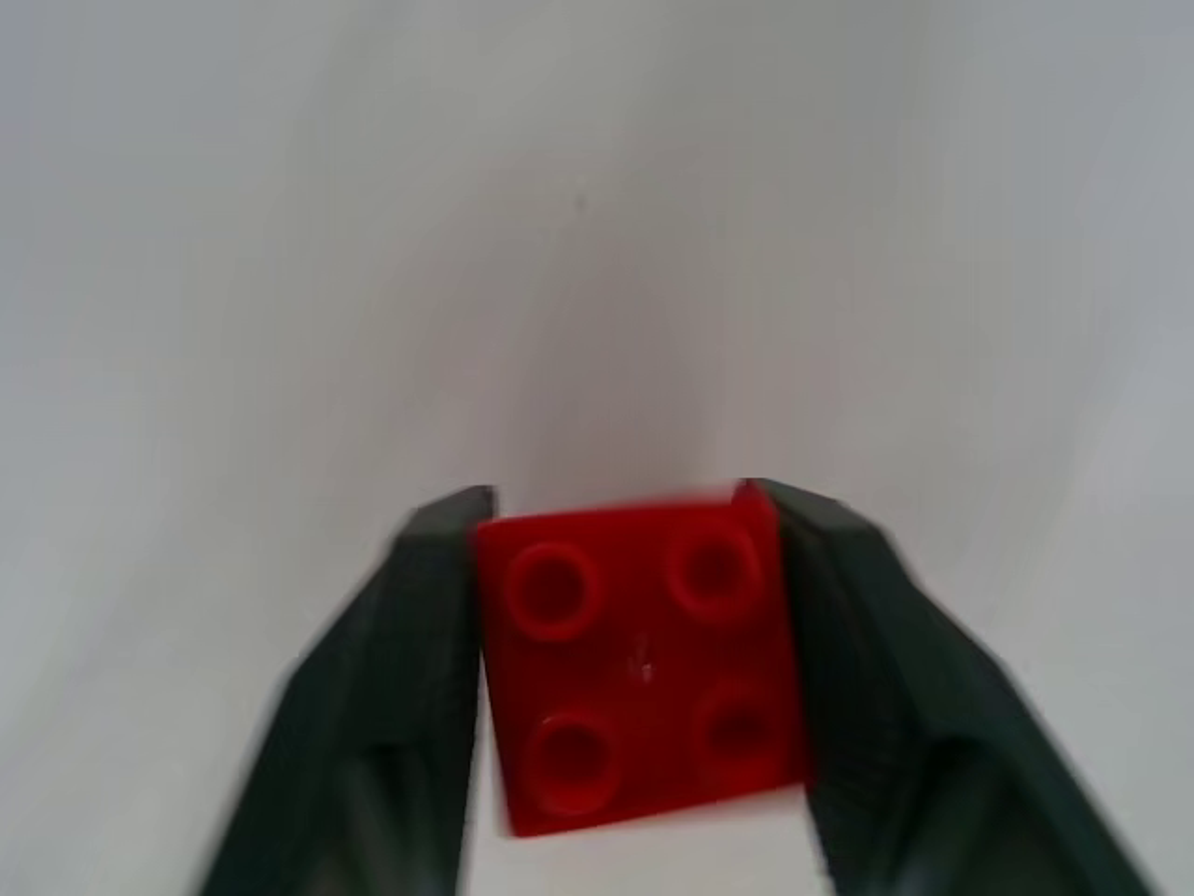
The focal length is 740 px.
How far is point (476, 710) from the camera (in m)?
0.079
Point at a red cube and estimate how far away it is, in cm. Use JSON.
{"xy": [640, 663], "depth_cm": 7.6}
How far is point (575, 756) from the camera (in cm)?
7.5
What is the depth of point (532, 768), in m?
0.075
